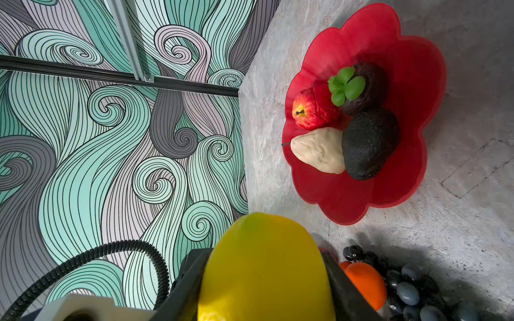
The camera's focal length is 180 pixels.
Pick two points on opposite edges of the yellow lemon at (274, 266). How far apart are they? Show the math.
Real span ≈ 4.8 cm
Edges: (206, 266), (324, 266)
Span in the image = 324 − 206 = 118 px
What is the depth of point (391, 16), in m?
0.177
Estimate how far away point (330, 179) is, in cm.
29.5
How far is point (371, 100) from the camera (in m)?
0.212
